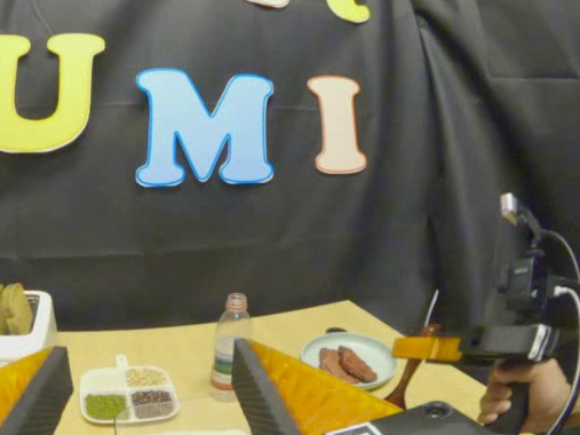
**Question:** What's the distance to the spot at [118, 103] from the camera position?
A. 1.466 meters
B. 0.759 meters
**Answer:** B

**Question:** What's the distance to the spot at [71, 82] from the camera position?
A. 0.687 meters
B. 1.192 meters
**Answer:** A

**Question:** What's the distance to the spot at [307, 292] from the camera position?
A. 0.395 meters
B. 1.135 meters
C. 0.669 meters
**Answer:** B

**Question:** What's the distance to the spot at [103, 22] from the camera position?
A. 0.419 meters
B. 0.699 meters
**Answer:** B

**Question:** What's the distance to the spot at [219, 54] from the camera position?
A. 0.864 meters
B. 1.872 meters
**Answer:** A

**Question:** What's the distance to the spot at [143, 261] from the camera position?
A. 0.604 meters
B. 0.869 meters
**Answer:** B

